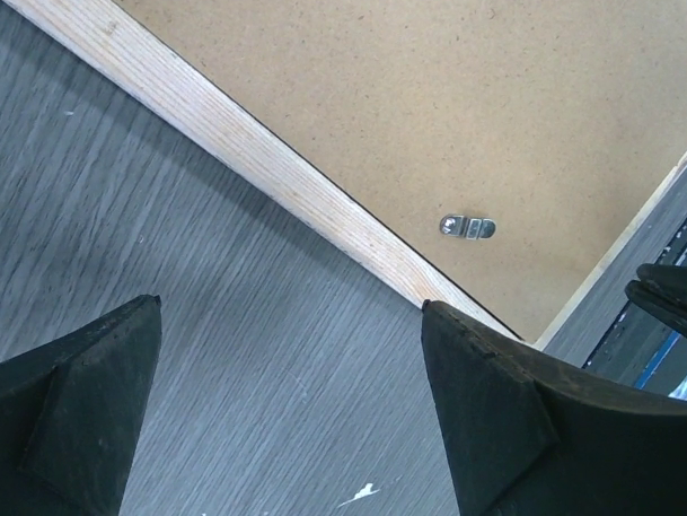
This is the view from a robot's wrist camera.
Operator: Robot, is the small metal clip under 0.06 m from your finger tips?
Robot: No
